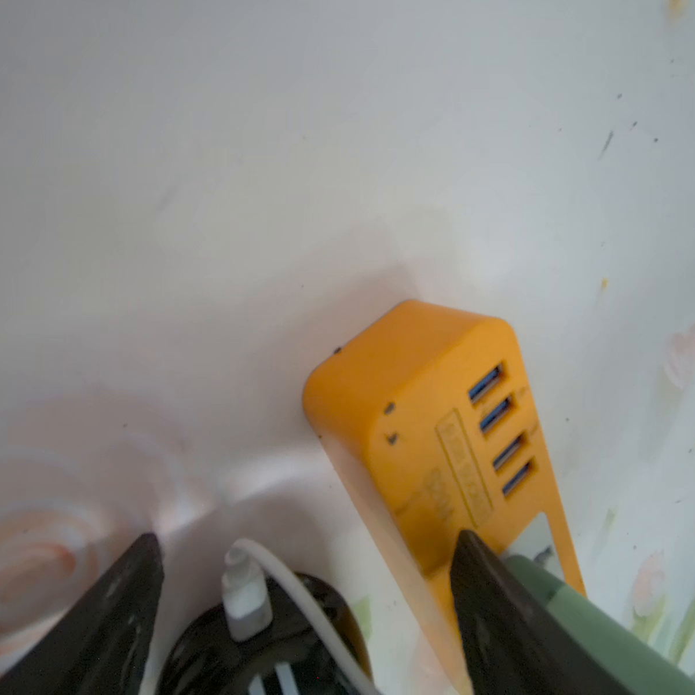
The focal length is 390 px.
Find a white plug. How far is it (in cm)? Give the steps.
Location: (247, 606)
Edges: (222, 597), (266, 588)
Size in the image = √((266 − 222)² + (597 − 588)²) = 45 px
Actual size ≈ 1.1 cm
Distance = focal length × actual size / size in the image = 390 × 1.1 / 45 = 9.5 cm
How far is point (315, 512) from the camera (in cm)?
11.7
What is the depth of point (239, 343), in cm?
9.9
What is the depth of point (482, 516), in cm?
10.4
